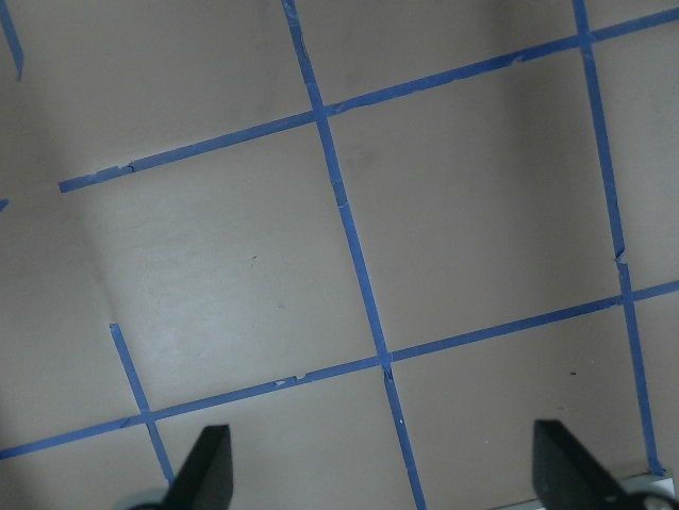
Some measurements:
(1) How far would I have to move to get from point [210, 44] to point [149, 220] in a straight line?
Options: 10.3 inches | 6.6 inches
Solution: 6.6 inches
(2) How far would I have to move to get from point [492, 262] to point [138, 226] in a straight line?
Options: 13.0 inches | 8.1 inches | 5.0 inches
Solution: 13.0 inches
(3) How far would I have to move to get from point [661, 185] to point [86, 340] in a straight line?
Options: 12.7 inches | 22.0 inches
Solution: 22.0 inches
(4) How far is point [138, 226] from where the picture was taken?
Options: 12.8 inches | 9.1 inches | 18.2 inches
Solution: 18.2 inches
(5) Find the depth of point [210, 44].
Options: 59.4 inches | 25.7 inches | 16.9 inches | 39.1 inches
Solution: 16.9 inches
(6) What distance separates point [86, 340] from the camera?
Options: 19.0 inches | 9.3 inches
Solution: 19.0 inches
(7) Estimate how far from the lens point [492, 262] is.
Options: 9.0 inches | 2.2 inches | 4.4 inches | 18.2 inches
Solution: 18.2 inches
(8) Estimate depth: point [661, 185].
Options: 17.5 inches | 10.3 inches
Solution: 17.5 inches
